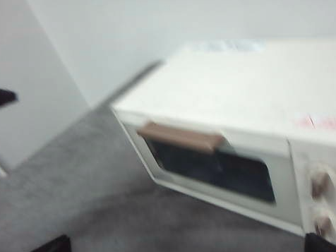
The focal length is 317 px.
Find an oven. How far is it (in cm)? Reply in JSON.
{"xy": [273, 85], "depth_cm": 38.8}
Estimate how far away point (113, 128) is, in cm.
86.2
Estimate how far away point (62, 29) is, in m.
1.280
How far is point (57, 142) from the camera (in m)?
0.907
